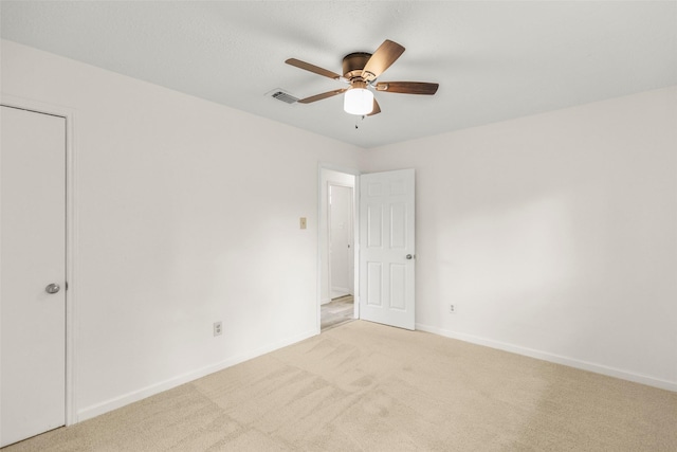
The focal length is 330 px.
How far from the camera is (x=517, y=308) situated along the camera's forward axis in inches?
136

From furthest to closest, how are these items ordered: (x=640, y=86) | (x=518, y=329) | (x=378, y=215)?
(x=378, y=215), (x=518, y=329), (x=640, y=86)

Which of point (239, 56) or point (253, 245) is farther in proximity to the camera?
point (253, 245)

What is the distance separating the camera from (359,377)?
2.88 m

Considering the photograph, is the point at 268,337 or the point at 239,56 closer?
the point at 239,56

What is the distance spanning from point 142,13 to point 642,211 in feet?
12.9

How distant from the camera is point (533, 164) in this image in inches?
132

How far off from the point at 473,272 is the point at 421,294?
740mm

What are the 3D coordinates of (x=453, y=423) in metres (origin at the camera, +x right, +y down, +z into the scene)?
(0.78, 1.35, 2.22)

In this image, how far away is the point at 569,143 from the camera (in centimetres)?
313

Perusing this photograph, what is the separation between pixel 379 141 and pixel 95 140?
3.09 m

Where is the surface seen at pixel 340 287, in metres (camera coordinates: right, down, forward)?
(0.03, 1.19, 6.32)

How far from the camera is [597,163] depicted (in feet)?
9.84

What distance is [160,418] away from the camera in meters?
2.29

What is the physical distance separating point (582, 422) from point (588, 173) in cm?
212

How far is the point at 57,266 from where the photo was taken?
7.16 ft

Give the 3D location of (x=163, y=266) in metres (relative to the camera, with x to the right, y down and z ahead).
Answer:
(-1.44, 0.33, 2.68)

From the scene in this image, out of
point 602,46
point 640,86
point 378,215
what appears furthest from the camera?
point 378,215

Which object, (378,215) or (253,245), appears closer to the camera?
(253,245)

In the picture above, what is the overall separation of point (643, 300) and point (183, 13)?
158 inches

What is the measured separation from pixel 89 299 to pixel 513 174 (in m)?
3.97

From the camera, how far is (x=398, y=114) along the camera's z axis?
3305mm

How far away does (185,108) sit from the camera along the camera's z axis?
9.27 ft
